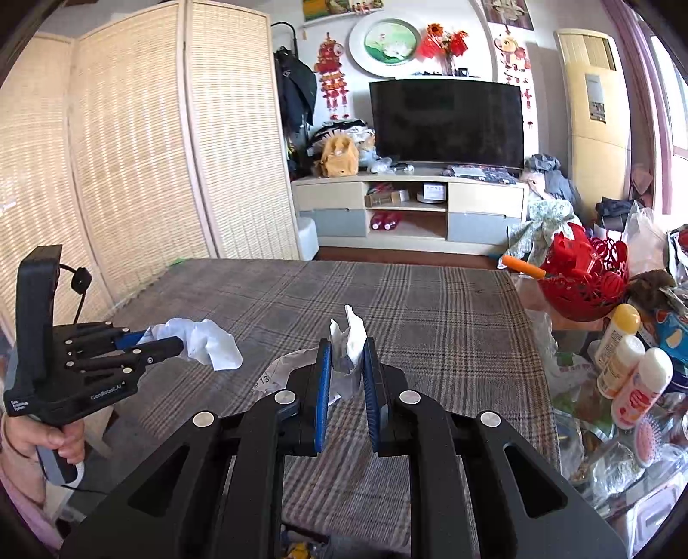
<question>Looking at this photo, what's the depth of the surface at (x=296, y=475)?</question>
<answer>Approx. 0.217 metres</answer>
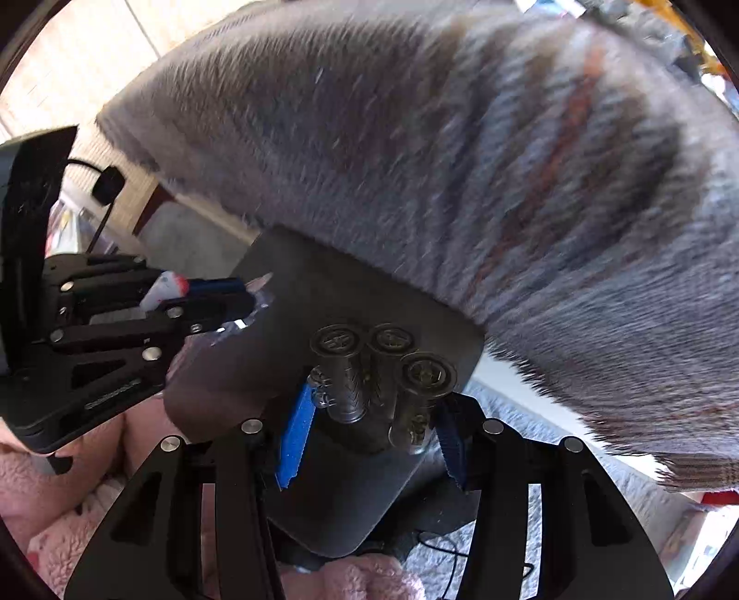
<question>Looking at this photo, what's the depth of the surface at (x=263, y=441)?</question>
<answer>Approx. 0.072 metres</answer>
